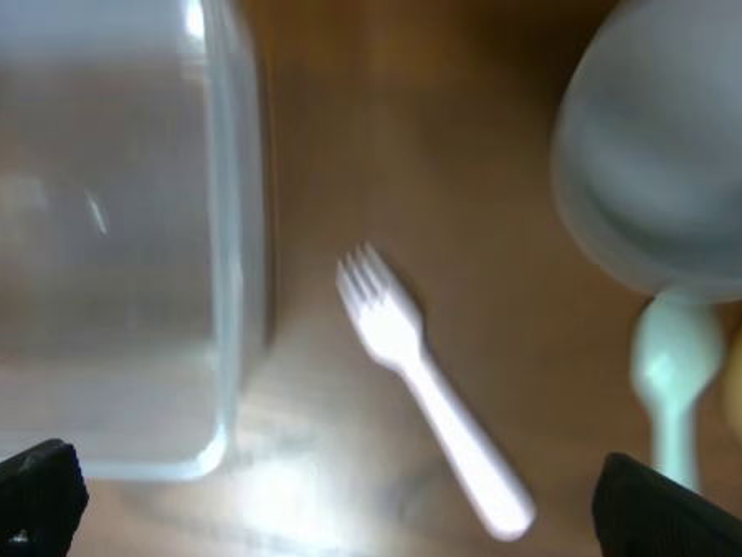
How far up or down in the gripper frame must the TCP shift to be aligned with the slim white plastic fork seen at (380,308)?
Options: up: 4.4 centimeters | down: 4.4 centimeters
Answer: down: 4.4 centimeters
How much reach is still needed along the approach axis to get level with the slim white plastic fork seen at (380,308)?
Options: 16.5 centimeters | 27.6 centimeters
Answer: 16.5 centimeters
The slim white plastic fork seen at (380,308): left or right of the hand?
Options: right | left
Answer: right
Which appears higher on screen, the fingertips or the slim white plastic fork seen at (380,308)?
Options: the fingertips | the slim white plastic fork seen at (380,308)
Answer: the slim white plastic fork seen at (380,308)
